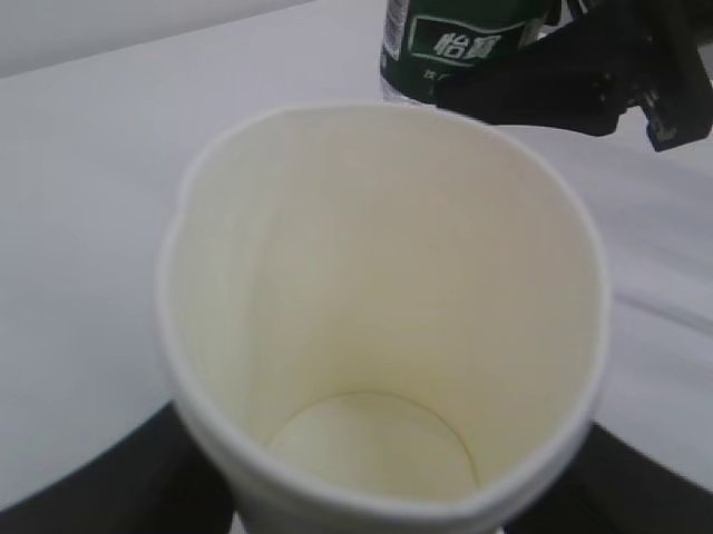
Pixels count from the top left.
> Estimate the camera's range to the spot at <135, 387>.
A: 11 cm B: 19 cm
B
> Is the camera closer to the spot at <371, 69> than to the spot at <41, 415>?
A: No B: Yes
A
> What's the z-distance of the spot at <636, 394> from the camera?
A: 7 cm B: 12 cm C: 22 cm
C
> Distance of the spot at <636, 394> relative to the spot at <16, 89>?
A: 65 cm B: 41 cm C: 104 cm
B
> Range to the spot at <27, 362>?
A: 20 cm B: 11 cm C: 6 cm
A
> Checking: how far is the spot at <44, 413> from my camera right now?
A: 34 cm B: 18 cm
B
